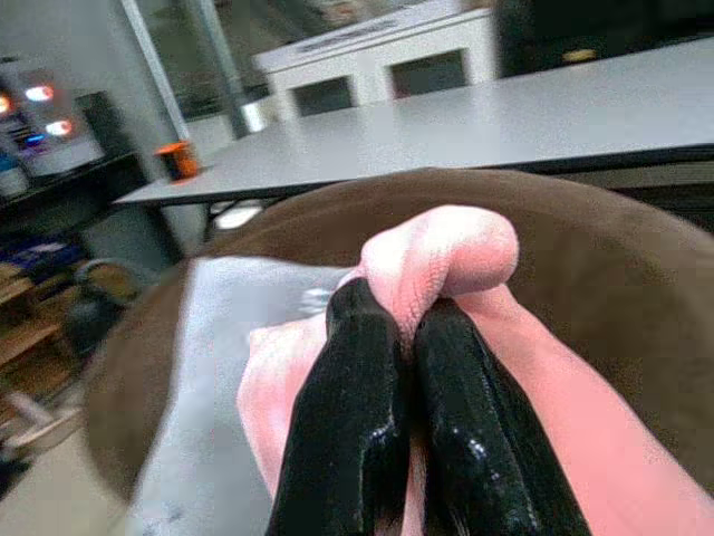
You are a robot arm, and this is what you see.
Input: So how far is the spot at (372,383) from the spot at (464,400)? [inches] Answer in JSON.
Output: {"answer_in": 0.5}
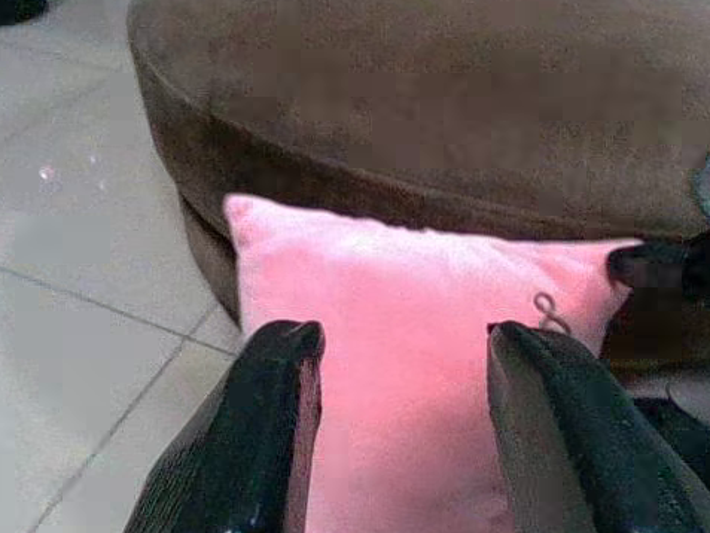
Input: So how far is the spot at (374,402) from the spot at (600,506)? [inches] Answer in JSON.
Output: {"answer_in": 13.1}
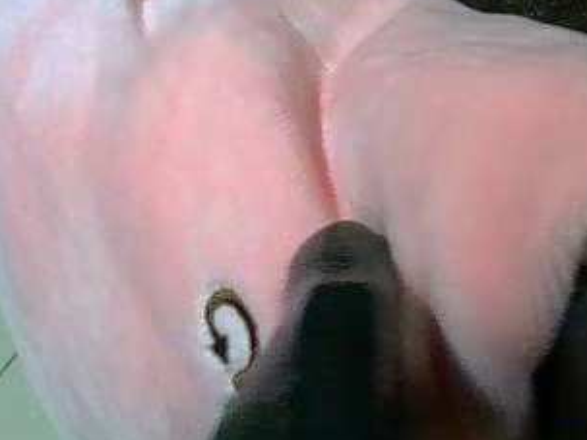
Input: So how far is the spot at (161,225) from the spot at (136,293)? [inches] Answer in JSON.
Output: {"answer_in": 0.8}
